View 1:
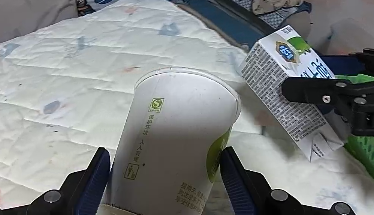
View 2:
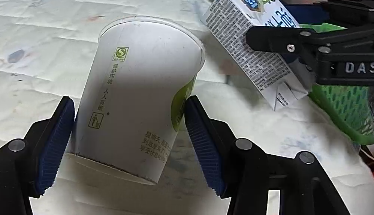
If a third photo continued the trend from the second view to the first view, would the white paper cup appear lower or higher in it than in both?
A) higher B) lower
B)
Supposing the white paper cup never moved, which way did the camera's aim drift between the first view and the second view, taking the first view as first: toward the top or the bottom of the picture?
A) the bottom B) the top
A)
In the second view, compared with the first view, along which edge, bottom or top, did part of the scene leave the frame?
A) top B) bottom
A)
